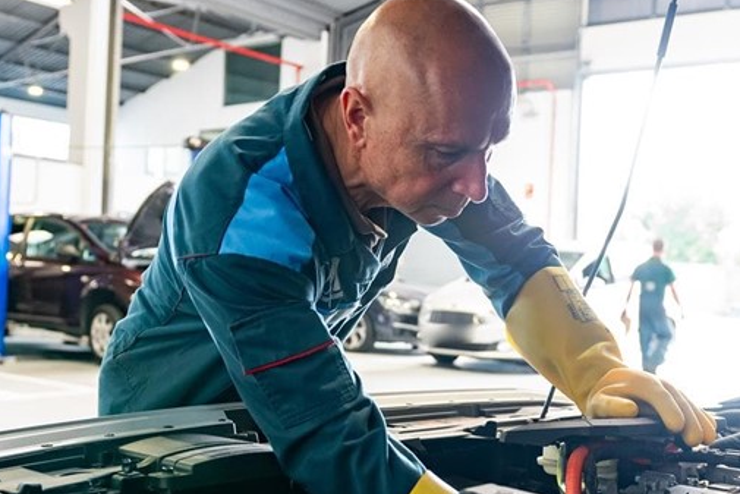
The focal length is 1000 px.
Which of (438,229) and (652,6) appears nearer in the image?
(438,229)

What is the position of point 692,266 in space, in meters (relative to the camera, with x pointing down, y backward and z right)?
(0.36, -18.64, 6.05)

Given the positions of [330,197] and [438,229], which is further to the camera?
[438,229]

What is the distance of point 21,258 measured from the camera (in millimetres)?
9073

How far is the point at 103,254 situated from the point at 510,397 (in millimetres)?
6770

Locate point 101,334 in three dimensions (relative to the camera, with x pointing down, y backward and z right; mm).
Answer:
(732, -8326, -2218)

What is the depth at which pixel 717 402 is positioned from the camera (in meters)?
2.02

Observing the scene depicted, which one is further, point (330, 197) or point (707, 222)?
point (707, 222)

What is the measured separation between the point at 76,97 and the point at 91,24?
0.86 meters

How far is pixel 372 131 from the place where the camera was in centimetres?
170

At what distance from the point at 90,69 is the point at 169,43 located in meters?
6.64

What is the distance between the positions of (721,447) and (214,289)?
909mm

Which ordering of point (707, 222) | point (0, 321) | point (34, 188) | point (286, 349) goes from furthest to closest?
point (707, 222)
point (34, 188)
point (0, 321)
point (286, 349)

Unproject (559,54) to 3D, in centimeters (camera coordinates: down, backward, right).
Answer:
(-273, -1432, 270)

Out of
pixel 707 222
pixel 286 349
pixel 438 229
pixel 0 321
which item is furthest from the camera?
pixel 707 222

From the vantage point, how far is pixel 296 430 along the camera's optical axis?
1.44 metres

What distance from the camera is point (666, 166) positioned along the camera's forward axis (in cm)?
182

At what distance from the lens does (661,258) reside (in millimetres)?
8459

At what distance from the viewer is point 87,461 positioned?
1.51m

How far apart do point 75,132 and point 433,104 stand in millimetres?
10921

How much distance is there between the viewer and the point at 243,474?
4.96 feet

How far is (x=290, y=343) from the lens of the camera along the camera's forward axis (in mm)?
1490

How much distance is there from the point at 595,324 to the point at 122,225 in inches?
292
